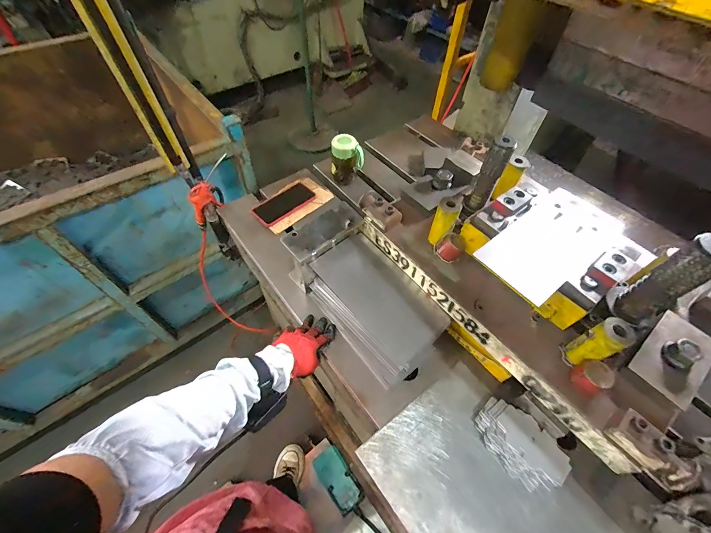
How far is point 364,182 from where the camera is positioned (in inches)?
36.64

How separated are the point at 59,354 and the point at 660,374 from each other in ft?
5.44

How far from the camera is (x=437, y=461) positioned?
20.87 inches

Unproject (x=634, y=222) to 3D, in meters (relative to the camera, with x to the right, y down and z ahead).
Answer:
(1.021, -0.161, 1.164)

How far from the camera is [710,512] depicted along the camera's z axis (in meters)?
0.49

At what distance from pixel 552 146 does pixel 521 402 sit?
71.42 inches

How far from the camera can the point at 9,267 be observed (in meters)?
0.88

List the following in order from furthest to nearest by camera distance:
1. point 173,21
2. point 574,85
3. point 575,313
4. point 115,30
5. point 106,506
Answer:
point 173,21
point 115,30
point 575,313
point 574,85
point 106,506

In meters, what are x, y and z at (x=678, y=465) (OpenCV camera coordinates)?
(0.403, 0.248, 0.396)

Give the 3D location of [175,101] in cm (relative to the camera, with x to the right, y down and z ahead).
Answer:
(-78.9, -72.8, 139.6)

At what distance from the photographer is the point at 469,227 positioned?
584 mm

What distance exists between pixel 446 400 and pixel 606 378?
0.25 meters

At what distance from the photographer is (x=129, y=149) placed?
197.0 cm

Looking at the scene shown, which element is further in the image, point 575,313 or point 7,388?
point 7,388

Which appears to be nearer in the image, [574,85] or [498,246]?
[574,85]

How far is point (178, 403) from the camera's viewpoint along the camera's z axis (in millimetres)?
372

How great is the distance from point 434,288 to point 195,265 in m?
1.06

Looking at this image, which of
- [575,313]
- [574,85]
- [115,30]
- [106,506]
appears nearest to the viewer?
[106,506]

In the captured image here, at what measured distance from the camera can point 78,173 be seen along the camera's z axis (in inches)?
60.81

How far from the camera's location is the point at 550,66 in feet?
1.18

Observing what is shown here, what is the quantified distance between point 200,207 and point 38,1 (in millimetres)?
2161

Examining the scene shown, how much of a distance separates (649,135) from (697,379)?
155.4 centimetres

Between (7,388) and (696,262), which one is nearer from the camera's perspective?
(696,262)
